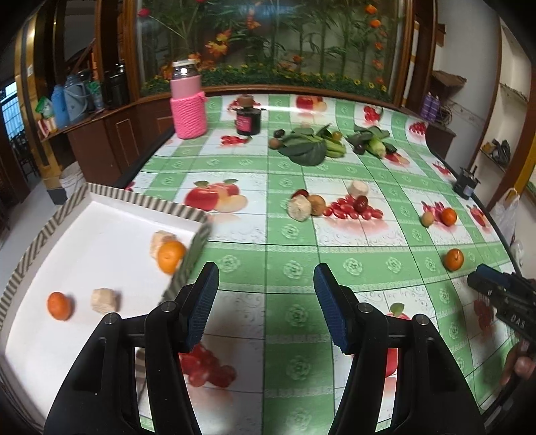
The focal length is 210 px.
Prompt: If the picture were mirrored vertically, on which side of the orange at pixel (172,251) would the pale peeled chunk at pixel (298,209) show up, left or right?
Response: Right

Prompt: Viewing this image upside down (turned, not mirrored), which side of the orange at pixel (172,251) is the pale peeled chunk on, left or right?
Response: Left

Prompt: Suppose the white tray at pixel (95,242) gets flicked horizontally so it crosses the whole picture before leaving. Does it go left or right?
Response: Right

